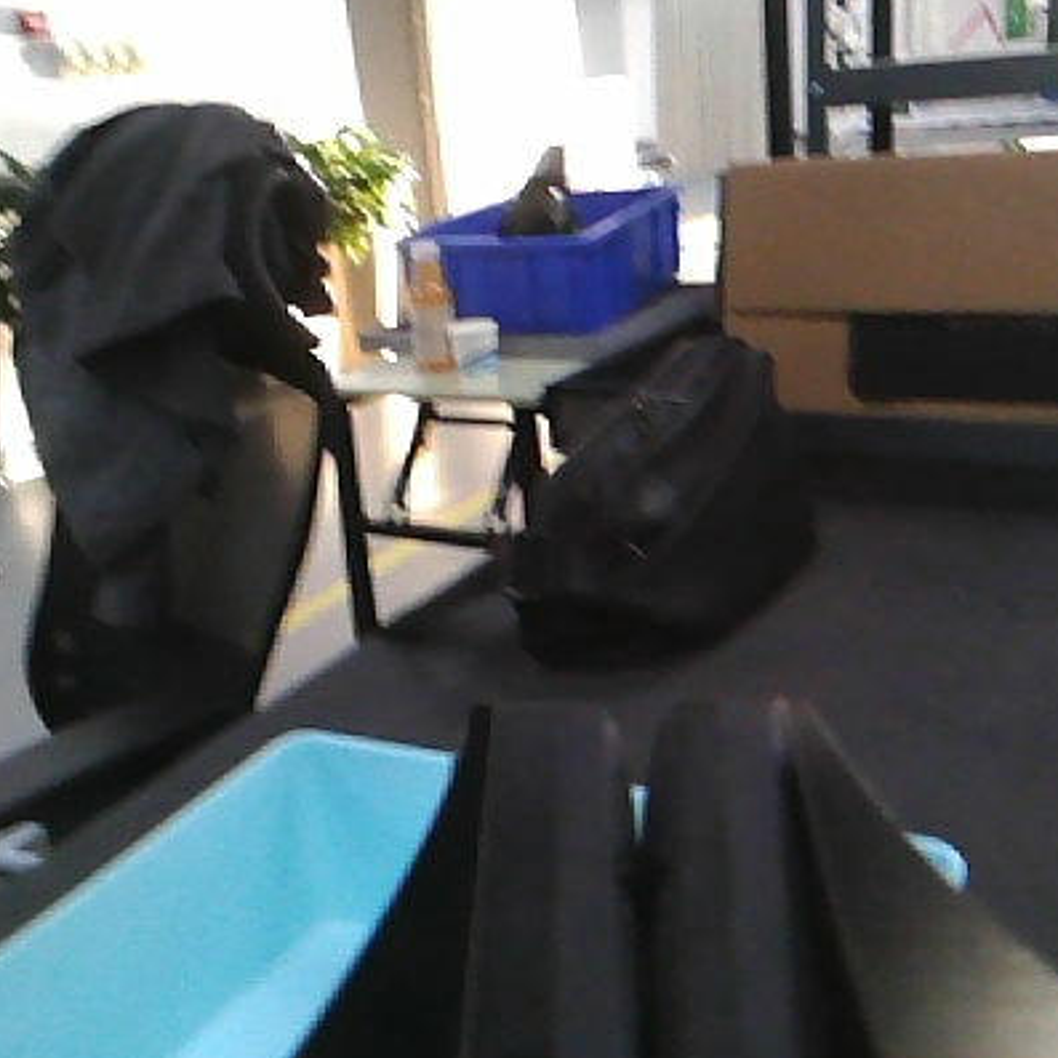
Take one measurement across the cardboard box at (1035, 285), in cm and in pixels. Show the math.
Physical size ≈ 21.3 cm
Endpoints: (1035, 155), (1035, 419)
Size in pixels = 419 - 155 = 264 px
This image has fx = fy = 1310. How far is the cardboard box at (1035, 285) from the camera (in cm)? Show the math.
Distance = focal length × physical size / size in pixels = 1310 × 21.3 / 264 = 105.7 cm
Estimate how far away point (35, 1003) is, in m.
0.496
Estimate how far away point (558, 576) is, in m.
0.811
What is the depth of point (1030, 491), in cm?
106.0
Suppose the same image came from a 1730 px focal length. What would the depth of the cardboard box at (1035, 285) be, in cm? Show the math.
Distance = focal length × physical size / size in pixels = 1730 × 21.3 / 264 = 139.6 cm
